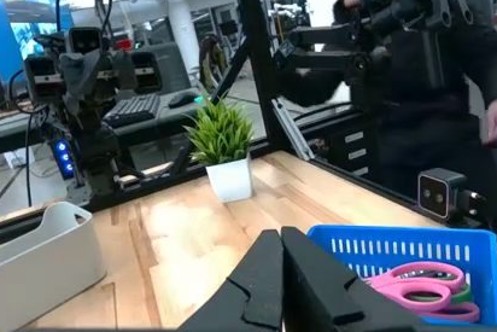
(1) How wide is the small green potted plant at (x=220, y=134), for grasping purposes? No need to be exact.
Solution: 9 cm
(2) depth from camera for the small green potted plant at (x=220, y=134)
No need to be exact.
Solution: 59 cm
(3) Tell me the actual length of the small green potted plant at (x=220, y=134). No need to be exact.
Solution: 15 cm
